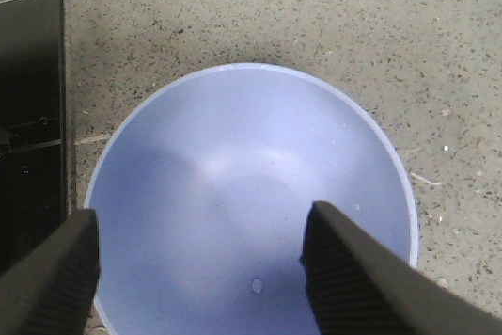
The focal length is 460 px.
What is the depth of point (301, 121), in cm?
24.7
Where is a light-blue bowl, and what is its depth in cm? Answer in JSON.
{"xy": [208, 180], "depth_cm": 28.1}
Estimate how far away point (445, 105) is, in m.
0.272
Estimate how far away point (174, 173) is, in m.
0.278
